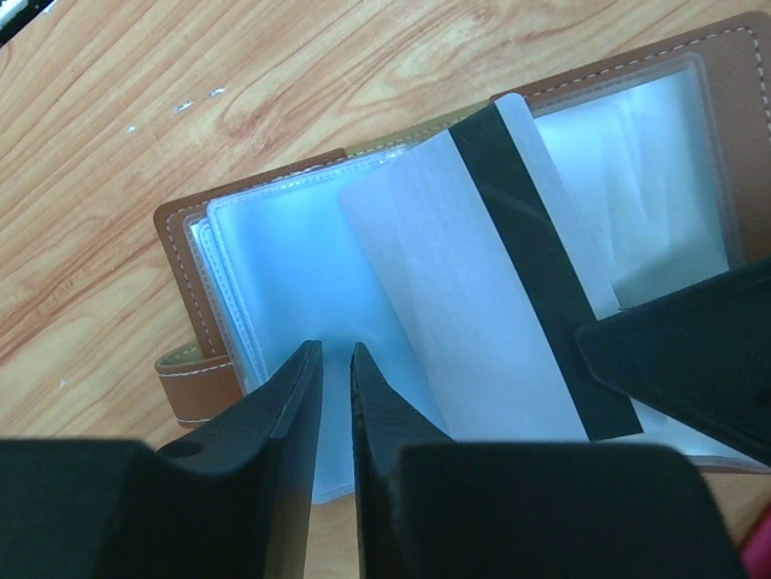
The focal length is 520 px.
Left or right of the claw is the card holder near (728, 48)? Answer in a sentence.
To bring the tool in line with the card holder near (728, 48), nudge it right.
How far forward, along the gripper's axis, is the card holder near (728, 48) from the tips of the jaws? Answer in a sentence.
Along the tool axis, the card holder near (728, 48) sits beyond the tool tip by 5.6 centimeters.
